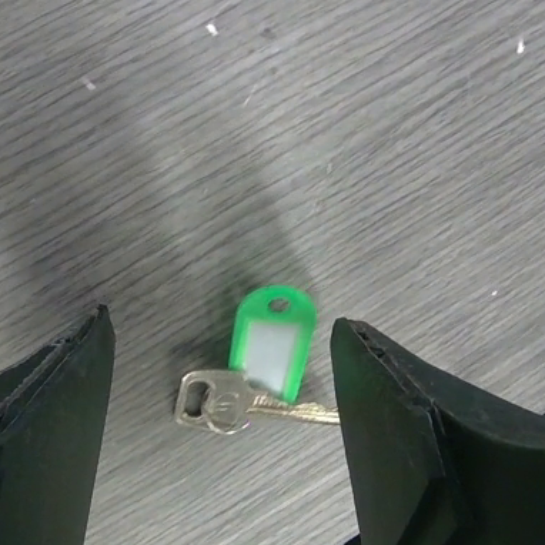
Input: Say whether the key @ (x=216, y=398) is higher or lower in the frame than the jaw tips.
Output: lower
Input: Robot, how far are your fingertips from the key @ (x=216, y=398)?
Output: 2.8 cm
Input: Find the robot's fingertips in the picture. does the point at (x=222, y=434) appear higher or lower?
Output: lower
